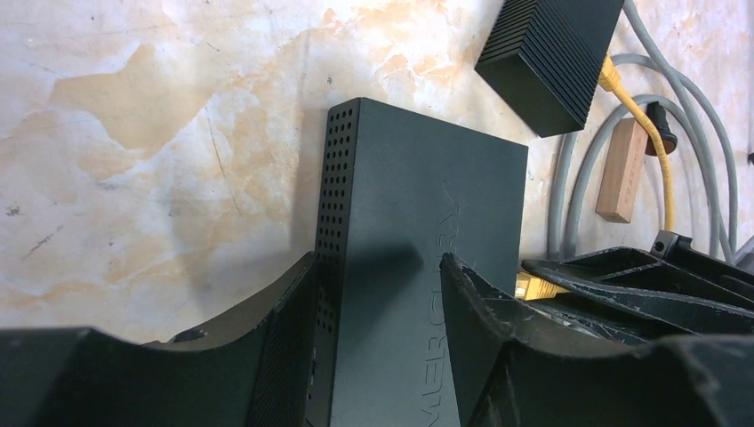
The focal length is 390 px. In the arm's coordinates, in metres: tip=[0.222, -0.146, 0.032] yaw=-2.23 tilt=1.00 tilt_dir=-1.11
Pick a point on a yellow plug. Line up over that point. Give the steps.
Yellow plug: pixel (535, 288)
Where the gripper would land: (383, 263)
Gap right in the picture ≈ 0.105 m
Gap up in the picture ≈ -0.023 m
Picture right, in the arm's axes = (cos(yaw), sin(yaw)) = (cos(-2.23), sin(-2.23)) = (-0.612, -0.790)
Picture up, in the arm's axes = (-sin(yaw), cos(yaw)) = (0.790, -0.612)
Move = gap right · picture right + gap up · picture up = 0.105 · (-0.612, -0.790) + (-0.023) · (0.790, -0.612) = (-0.082, -0.069) m
Target = tip + move = (0.222, -0.146) + (-0.082, -0.069) = (0.140, -0.215) m
Length of the move = √((-0.082)² + (-0.069)²) = 0.107 m
Lined up to begin with (within 0.02 m)? 0.107 ≥ 0.02, so no
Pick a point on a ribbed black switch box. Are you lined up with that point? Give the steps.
Ribbed black switch box: pixel (545, 48)
Where the gripper would land: (383, 263)
Gap right in the picture ≈ 0.094 m
Gap up in the picture ≈ 0.103 m
Picture right, in the arm's axes = (cos(yaw), sin(yaw)) = (cos(-2.23), sin(-2.23)) = (-0.612, -0.790)
Picture up, in the arm's axes = (-sin(yaw), cos(yaw)) = (0.790, -0.612)
Move = gap right · picture right + gap up · picture up = 0.094 · (-0.612, -0.790) + 0.103 · (0.790, -0.612) = (0.024, -0.137) m
Target = tip + move = (0.222, -0.146) + (0.024, -0.137) = (0.246, -0.283) m
Length of the move = √(0.024² + (-0.137)²) = 0.139 m
Lined up (within 0.02 m)? 0.139 ≥ 0.02, so no
